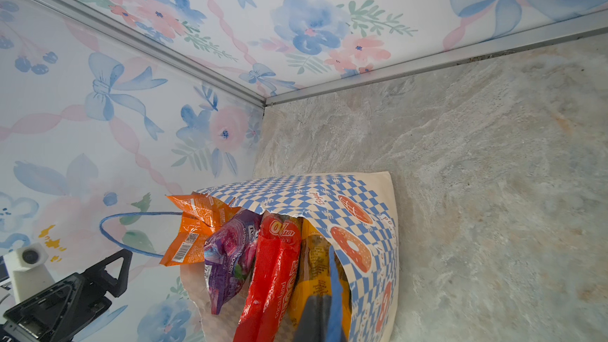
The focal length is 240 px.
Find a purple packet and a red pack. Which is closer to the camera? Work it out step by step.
Purple packet: at (230, 247), depth ~ 30.9 cm
Red pack: at (279, 240), depth ~ 27.9 cm
Comparison: 27.9 < 30.9
Closer to the camera: red pack
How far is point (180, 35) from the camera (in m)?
0.555
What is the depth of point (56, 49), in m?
0.496
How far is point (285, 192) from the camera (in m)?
0.293
